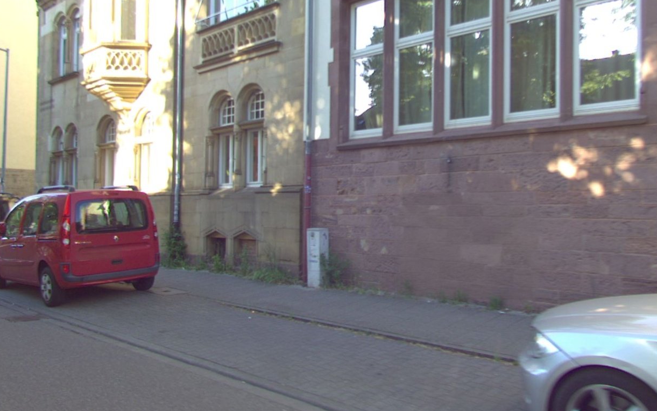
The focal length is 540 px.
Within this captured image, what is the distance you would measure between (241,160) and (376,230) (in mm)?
3981

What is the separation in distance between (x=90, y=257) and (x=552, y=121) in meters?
7.09

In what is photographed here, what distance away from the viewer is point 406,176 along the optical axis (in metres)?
8.52

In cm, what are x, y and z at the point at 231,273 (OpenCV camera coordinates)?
(-200, 137, 1114)

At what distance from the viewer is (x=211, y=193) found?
1201cm

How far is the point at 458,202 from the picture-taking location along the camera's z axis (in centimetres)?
788

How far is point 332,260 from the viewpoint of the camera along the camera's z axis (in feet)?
30.8

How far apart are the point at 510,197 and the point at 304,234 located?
4.03 meters

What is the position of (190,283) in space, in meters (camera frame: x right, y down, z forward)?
(-2.66, 1.46, 10.45)

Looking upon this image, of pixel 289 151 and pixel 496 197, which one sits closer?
pixel 496 197

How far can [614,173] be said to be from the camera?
6.47 meters

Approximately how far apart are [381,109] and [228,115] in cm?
425

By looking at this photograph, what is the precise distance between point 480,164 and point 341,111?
9.43ft

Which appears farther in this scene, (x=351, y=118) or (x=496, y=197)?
(x=351, y=118)

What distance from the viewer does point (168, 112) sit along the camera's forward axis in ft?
42.2

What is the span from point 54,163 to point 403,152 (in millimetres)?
13607

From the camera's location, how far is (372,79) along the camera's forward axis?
9.80 metres

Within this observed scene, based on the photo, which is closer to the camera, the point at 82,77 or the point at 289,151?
the point at 289,151

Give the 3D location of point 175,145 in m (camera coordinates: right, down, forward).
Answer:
(-3.64, -1.39, 12.82)

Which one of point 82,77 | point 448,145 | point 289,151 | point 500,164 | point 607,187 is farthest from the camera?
point 82,77

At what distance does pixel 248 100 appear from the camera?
11.6 metres

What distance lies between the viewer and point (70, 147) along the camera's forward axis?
17.1 meters

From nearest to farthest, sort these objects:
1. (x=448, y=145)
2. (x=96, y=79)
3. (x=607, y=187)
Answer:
(x=607, y=187), (x=448, y=145), (x=96, y=79)
